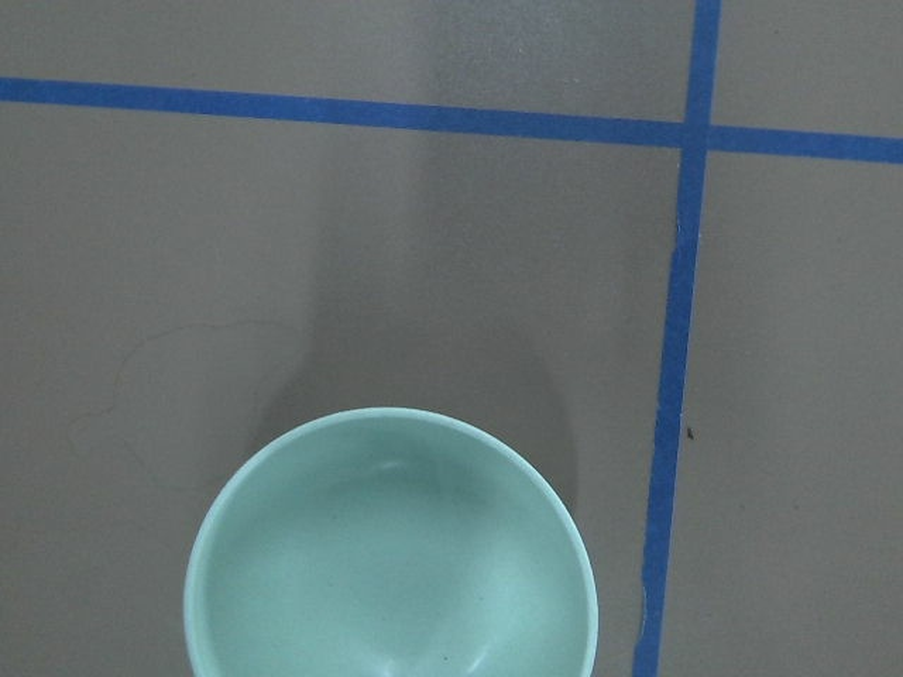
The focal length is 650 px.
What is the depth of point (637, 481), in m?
0.263
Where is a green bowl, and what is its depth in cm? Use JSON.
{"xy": [387, 543], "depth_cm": 26.1}
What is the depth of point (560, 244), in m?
0.263
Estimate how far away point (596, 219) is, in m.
0.262
